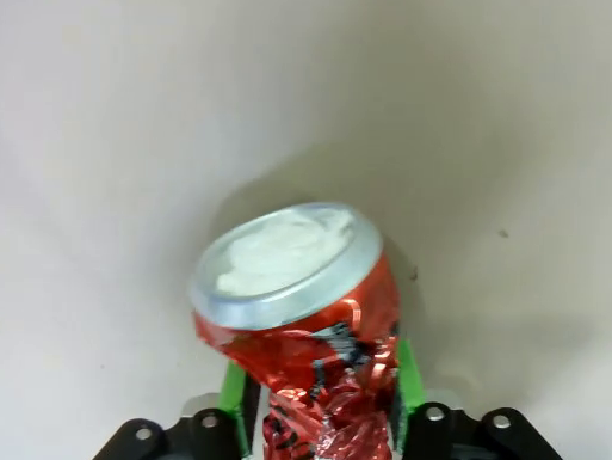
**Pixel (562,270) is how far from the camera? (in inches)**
5.5 in

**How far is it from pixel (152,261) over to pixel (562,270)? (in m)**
0.147 m

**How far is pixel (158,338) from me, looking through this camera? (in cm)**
16.1 cm

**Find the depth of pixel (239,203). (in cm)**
13.2 cm

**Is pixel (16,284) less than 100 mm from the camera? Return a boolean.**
false

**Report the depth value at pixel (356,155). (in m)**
0.123 m

